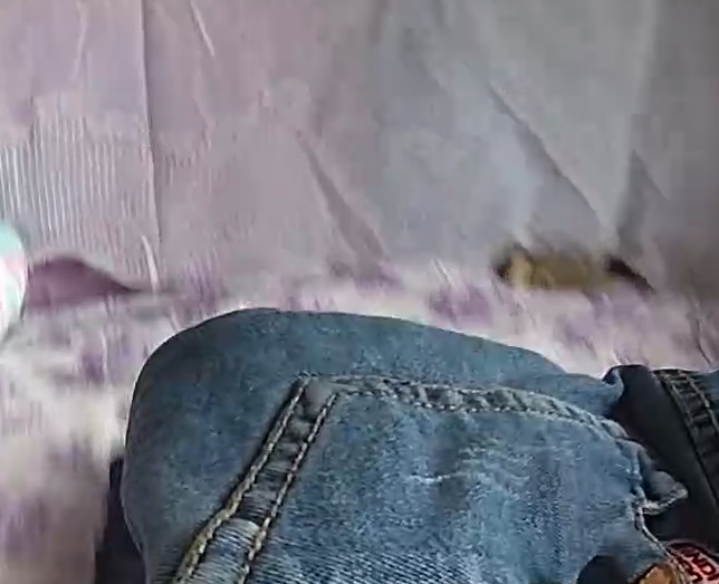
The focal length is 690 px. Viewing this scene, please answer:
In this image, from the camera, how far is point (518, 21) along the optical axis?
616mm

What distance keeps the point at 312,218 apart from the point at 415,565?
0.574m

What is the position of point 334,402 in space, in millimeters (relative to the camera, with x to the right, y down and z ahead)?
(-5, 20, 125)

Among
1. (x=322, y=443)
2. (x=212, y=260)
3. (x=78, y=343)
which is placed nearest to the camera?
(x=322, y=443)

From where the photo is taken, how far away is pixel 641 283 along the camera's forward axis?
718 mm

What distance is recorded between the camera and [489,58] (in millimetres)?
622

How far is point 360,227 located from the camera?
2.166 feet

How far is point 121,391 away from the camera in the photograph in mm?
547

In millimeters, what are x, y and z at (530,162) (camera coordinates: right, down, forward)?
(165, -130, 650)

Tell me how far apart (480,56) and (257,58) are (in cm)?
20.8

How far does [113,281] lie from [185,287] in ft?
0.273

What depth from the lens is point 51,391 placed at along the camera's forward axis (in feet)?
1.748

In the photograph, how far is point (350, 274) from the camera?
2.120 ft

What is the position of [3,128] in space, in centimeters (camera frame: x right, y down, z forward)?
(-34.6, -17.0, 59.6)

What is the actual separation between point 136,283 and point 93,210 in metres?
0.087

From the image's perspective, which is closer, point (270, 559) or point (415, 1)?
point (270, 559)

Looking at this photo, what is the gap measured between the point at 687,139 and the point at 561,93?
0.164 meters

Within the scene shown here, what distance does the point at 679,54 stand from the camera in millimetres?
647

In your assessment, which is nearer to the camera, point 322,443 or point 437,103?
point 322,443

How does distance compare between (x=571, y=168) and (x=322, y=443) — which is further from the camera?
(x=571, y=168)

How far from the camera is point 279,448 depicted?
114 millimetres

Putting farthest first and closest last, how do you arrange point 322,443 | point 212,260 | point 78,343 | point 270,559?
point 212,260 > point 78,343 > point 322,443 > point 270,559
